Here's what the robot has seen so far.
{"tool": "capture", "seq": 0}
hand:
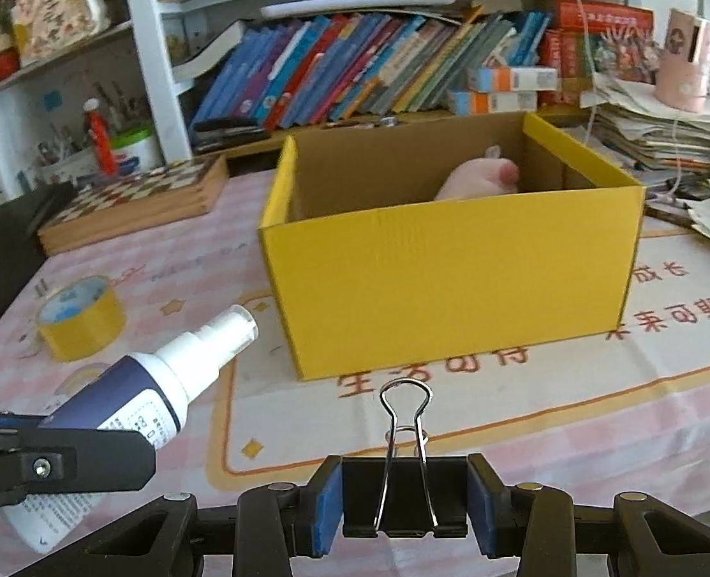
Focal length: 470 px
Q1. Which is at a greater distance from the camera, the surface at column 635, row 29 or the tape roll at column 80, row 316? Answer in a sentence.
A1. The surface at column 635, row 29 is the farther one.

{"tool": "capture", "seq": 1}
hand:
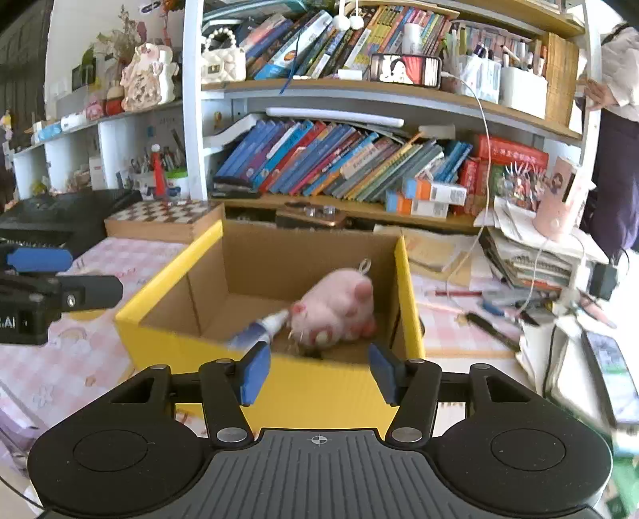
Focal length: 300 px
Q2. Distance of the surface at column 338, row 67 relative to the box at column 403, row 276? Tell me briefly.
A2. Approximately 55.2 centimetres.

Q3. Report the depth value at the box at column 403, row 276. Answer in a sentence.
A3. I'd estimate 28.3 centimetres.

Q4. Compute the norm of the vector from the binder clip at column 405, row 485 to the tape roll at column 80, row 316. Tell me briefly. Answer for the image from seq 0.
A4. Just about 37.3 centimetres.

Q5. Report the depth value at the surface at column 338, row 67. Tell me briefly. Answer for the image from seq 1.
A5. Around 56.0 centimetres.

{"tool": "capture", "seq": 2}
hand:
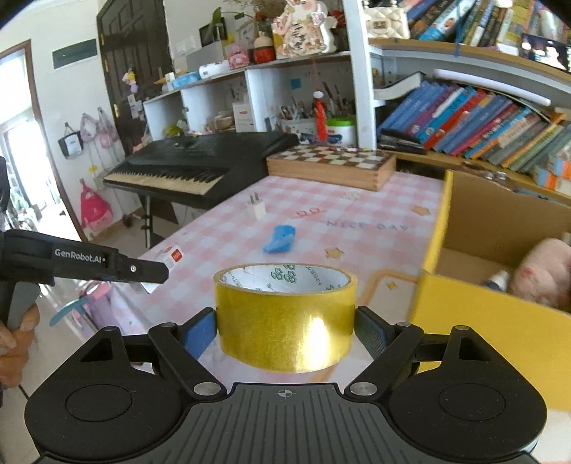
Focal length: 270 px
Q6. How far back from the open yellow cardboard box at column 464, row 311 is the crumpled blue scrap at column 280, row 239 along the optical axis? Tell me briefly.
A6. Approximately 24.1 centimetres.

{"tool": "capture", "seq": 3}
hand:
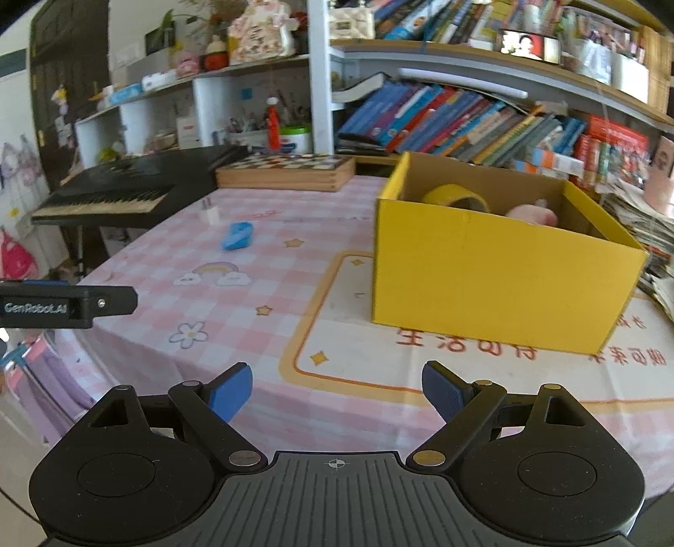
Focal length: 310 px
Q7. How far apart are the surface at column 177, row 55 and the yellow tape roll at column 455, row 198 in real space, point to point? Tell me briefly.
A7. Just about 97.0 centimetres.

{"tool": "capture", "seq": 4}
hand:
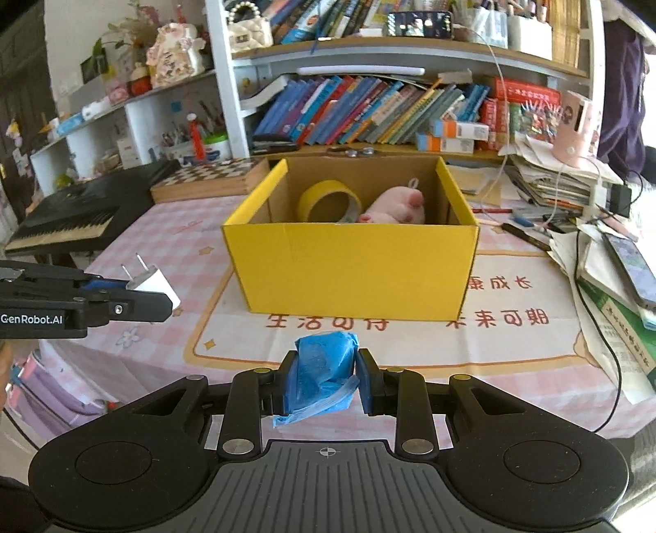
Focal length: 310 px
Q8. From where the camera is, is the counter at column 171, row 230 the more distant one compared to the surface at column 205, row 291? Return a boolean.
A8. True

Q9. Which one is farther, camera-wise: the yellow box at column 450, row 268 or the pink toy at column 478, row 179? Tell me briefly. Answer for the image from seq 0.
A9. The pink toy, I'd say.

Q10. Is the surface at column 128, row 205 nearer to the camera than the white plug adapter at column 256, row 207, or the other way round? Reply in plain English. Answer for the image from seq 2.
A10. The white plug adapter at column 256, row 207, by the look of it.

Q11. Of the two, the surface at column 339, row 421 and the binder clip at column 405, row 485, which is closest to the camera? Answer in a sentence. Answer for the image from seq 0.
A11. It looks like the binder clip at column 405, row 485 is nearer.

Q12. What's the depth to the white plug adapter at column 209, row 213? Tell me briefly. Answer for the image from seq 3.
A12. 47.9 centimetres, roughly.

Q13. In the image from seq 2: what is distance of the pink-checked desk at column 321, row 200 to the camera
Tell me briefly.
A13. Close to 51.3 centimetres.

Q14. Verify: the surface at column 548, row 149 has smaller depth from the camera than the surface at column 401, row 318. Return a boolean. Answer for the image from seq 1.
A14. False

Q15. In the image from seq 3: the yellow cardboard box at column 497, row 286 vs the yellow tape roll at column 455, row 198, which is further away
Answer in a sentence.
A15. That would be the yellow tape roll.

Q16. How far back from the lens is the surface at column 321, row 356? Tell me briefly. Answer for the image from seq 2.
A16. 10.4 centimetres from the camera.

